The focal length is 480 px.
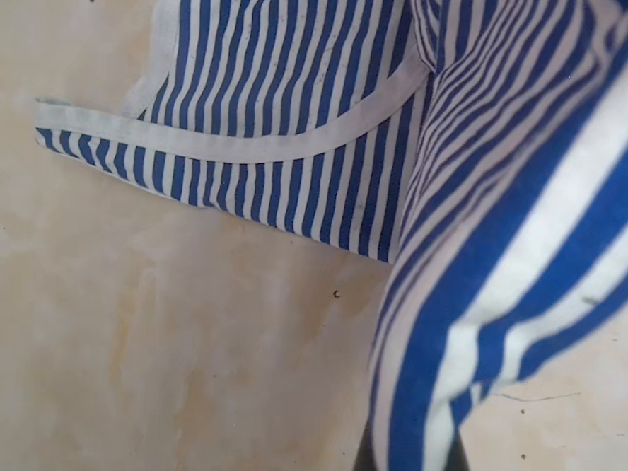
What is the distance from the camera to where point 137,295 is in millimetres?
286

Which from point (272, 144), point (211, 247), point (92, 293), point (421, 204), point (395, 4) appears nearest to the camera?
point (421, 204)

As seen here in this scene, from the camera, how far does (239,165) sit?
0.811ft

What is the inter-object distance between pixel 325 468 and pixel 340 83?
0.171 meters

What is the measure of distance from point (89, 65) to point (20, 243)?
0.110 metres

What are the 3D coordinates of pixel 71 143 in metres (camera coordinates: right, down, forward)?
(-0.132, -0.051, 0.293)

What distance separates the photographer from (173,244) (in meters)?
0.272

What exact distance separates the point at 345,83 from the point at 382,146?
0.033 meters

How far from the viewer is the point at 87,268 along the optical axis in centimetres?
30.0

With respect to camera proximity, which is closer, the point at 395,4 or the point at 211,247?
the point at 395,4

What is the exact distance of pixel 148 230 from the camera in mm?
278

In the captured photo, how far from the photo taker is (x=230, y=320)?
26.0 centimetres

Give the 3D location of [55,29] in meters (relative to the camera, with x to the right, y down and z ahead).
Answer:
(-0.145, -0.113, 0.294)

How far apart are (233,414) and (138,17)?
0.661 feet

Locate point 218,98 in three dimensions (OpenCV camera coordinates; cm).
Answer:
(-4.6, -6.6, 24.8)

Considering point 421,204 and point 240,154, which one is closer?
point 421,204

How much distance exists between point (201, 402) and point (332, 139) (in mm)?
146

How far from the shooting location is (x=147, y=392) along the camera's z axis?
0.289 m

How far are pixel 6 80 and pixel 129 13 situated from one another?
9.8 cm

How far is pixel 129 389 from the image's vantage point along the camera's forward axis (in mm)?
295

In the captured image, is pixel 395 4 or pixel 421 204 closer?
pixel 421 204

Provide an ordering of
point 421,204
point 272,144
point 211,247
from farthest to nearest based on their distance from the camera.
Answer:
point 211,247 > point 272,144 > point 421,204

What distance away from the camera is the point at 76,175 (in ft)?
0.977
